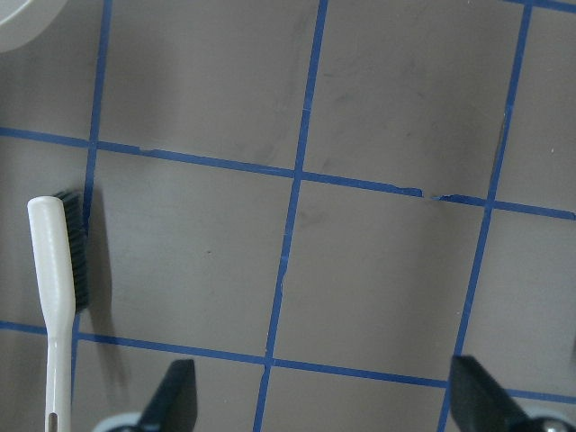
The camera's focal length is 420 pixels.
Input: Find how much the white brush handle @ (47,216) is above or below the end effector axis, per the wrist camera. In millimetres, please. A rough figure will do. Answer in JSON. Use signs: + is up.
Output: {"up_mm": 31}
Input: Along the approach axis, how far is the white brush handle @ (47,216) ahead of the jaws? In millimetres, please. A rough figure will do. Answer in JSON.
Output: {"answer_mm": 288}
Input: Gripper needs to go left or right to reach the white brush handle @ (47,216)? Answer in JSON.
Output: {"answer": "left"}
